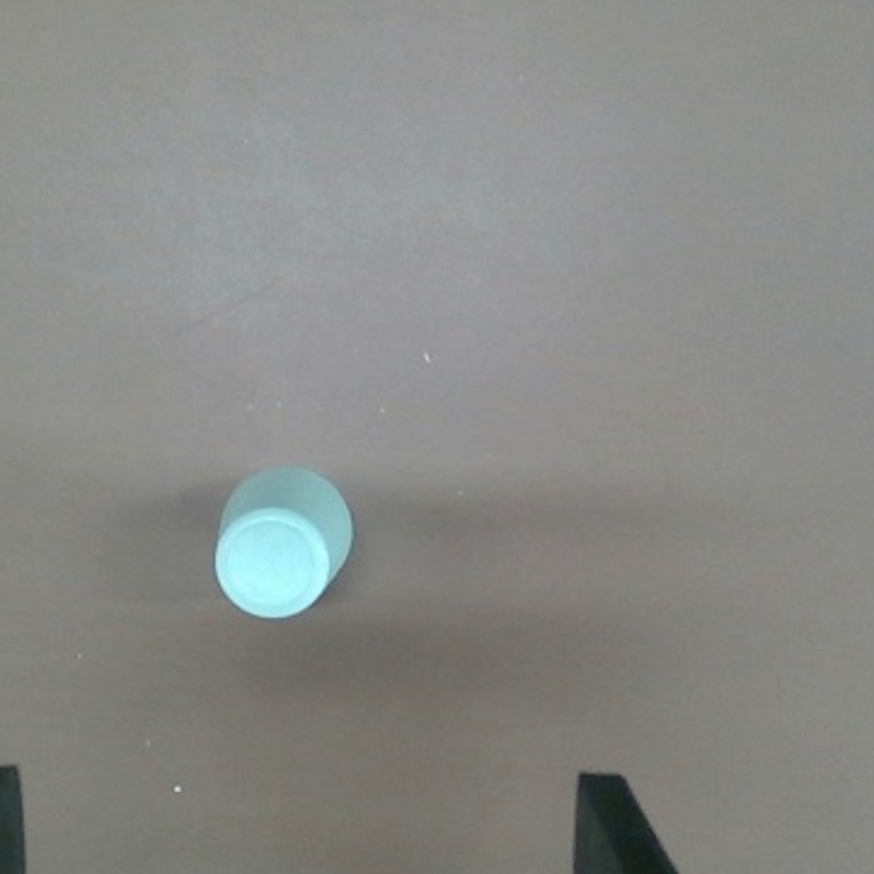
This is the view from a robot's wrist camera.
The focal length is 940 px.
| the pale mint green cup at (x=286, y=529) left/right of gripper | left |
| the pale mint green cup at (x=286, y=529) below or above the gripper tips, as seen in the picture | above |
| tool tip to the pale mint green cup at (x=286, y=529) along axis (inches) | 11.7 |
